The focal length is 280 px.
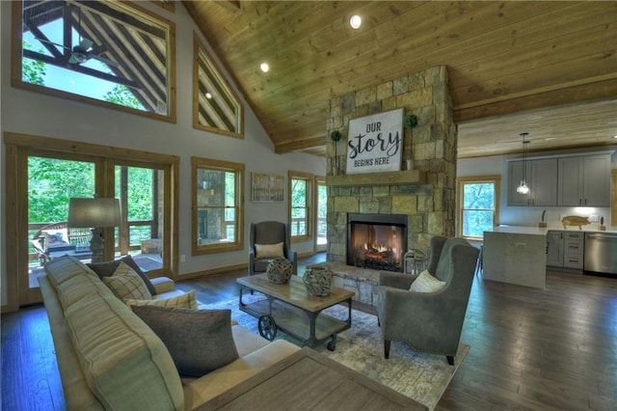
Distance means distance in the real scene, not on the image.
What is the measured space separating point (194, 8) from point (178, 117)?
6.17 feet

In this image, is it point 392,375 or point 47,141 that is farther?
point 47,141

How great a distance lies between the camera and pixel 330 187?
4.82 meters

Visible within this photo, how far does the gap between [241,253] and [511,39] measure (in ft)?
17.5

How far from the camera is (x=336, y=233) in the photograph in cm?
470

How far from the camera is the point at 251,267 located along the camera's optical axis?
434cm

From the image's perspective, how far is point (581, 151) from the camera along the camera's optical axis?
5.93 metres

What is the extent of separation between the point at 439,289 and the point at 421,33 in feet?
9.61

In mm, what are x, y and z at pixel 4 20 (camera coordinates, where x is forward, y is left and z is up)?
(3273, 3562, 2162)

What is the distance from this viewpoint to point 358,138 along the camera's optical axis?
4316 mm

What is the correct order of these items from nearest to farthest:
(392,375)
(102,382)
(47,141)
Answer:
(102,382), (392,375), (47,141)

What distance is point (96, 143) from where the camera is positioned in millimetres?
3949

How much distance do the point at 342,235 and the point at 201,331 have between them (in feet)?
11.4

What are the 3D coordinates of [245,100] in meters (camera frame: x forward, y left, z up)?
(5.79, 1.31, 2.16)

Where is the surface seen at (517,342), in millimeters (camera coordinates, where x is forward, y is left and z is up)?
(2777, -2074, -1355)

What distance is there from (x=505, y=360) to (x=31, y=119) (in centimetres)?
579

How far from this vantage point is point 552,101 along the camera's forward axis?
330 centimetres

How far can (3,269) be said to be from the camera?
3.34 metres

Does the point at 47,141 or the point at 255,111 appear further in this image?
the point at 255,111

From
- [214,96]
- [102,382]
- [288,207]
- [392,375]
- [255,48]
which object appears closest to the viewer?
[102,382]

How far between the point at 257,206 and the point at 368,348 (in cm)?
410

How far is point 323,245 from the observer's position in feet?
26.0

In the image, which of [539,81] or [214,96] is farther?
[214,96]
